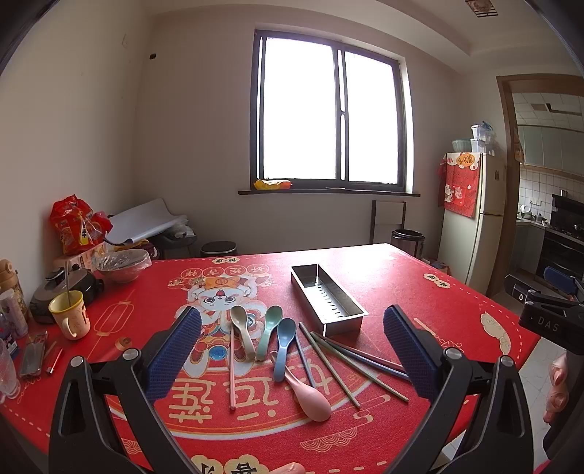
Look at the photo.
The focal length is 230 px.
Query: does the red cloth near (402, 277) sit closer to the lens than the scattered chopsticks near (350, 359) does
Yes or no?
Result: no
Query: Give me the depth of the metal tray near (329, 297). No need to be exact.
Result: 543 mm
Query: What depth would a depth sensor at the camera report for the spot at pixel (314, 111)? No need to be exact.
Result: 1536 mm
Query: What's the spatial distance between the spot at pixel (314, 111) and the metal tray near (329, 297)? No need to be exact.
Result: 1535 mm
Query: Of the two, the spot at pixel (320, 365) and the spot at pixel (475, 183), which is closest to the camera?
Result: the spot at pixel (320, 365)
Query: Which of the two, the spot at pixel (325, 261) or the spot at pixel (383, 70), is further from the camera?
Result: the spot at pixel (383, 70)
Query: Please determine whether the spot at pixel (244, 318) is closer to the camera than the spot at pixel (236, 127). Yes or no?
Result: yes
